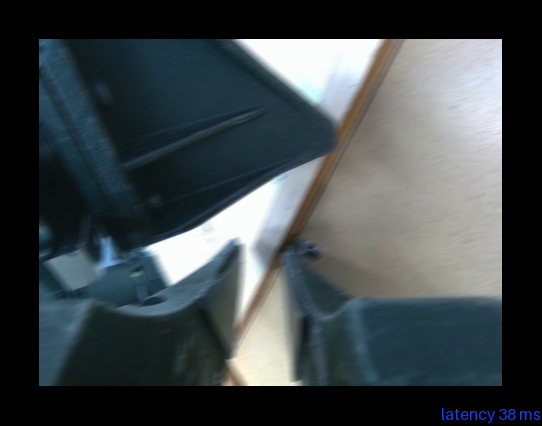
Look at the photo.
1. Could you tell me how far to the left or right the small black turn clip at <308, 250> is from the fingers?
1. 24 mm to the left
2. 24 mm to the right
2.
